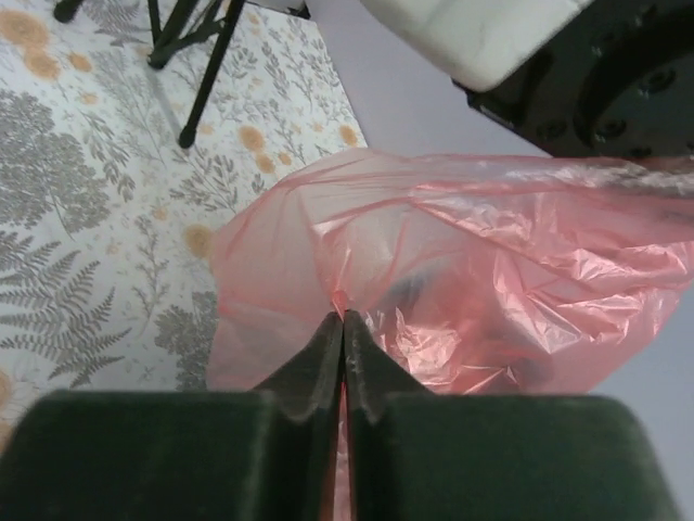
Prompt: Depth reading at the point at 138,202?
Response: approx. 458 millimeters

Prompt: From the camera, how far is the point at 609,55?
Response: approx. 90 millimeters

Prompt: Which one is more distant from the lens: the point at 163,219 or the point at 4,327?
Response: the point at 163,219

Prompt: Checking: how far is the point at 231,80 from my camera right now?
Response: approx. 603 millimeters

